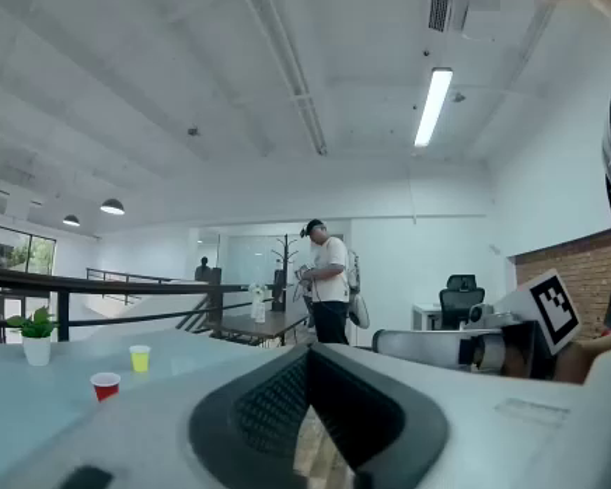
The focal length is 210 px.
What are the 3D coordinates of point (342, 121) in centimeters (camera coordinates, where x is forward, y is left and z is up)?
(302.1, -58.3, 194.2)

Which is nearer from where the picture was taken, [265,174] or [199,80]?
[199,80]

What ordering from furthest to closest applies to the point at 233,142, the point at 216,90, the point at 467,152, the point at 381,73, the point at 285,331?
1. the point at 233,142
2. the point at 467,152
3. the point at 216,90
4. the point at 381,73
5. the point at 285,331

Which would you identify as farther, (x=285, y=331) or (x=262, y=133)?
(x=262, y=133)

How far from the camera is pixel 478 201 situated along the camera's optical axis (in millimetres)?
3008

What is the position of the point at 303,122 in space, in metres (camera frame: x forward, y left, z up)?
(2.940, 0.033, 1.850)

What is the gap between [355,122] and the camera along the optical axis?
9.895 ft

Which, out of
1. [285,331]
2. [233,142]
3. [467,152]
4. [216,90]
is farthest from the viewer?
[233,142]

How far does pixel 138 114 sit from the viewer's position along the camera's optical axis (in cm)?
273.0

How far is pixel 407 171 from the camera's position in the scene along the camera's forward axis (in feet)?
11.169

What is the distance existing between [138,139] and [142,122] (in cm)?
58.3

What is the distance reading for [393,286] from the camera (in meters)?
3.218

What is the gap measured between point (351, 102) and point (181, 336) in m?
3.289

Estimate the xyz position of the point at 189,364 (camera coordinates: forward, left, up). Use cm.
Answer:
(58.9, 37.7, -39.6)

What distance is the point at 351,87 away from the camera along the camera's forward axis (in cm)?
236.7

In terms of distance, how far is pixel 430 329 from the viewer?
7.885 feet

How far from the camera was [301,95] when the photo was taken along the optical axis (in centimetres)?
225.7

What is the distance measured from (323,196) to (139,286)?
3130 mm

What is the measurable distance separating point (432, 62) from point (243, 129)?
9.715 ft

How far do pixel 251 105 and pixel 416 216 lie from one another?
320.3cm

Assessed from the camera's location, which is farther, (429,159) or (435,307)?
(429,159)

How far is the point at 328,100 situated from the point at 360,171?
1406 millimetres

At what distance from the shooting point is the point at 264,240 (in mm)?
5454
